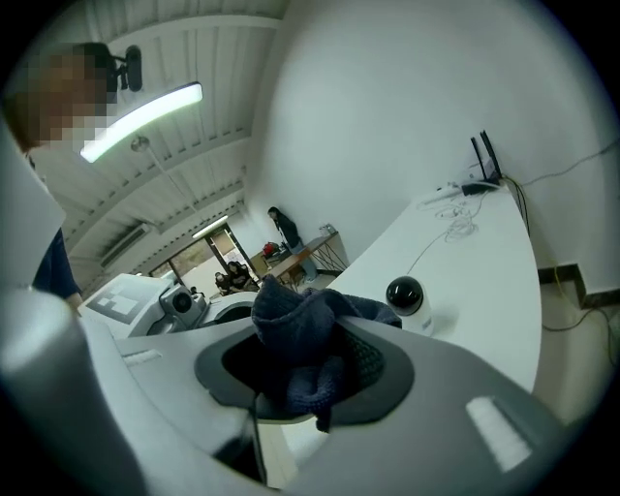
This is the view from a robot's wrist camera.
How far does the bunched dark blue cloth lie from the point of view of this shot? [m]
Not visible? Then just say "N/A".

0.07 m

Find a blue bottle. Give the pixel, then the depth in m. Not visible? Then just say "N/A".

N/A

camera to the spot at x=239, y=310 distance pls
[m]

0.12 m

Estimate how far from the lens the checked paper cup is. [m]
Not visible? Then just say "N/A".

N/A

